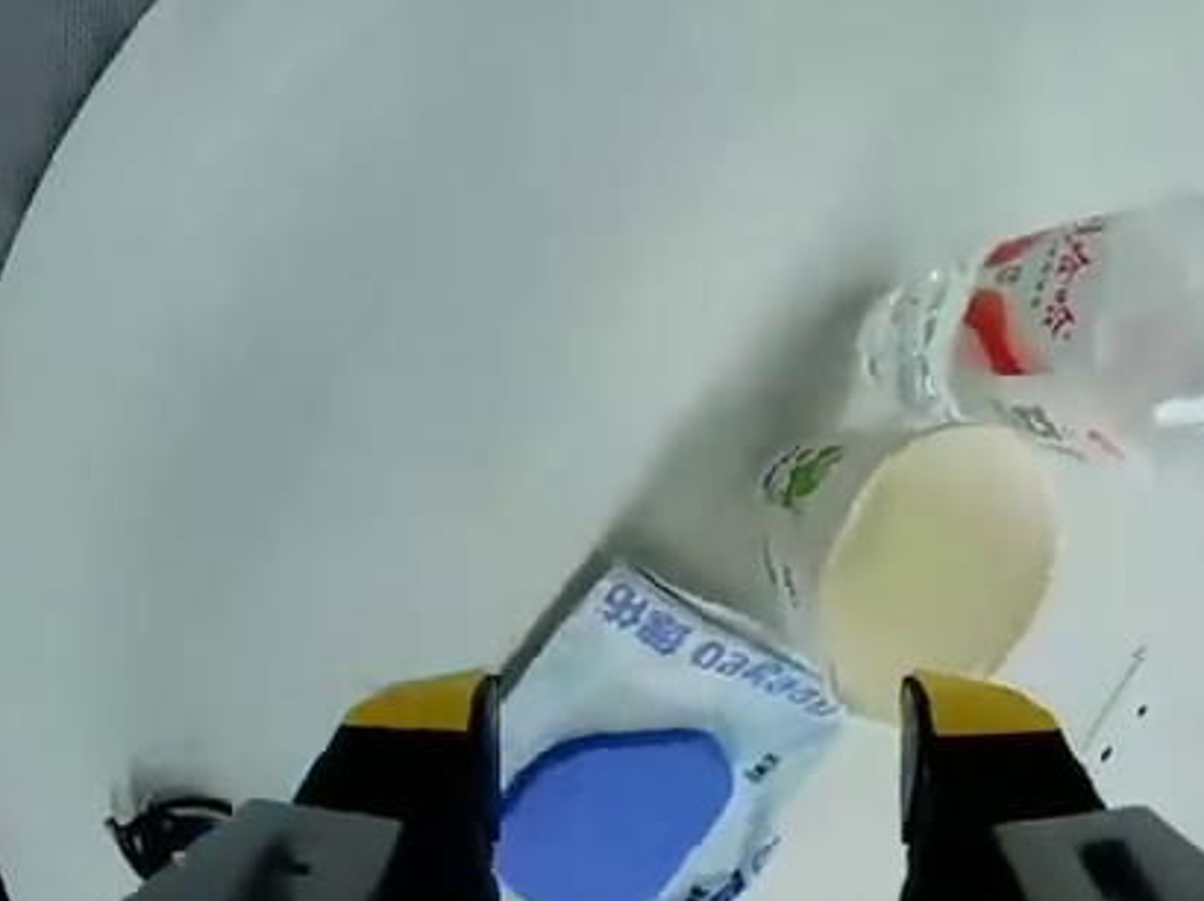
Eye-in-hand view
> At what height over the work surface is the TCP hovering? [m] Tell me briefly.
The drop is 0.068 meters.
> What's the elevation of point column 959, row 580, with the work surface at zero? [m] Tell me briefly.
It's 0.075 meters up.
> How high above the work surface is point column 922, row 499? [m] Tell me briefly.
It's 0.075 meters up.
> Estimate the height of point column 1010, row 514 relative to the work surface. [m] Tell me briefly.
Its height is 0.077 meters.
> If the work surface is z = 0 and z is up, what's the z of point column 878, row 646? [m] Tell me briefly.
It's 0.075 meters up.
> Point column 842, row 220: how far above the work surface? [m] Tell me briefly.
It's 0.000 meters up.
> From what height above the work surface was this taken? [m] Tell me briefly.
The camera is at 0.189 meters.
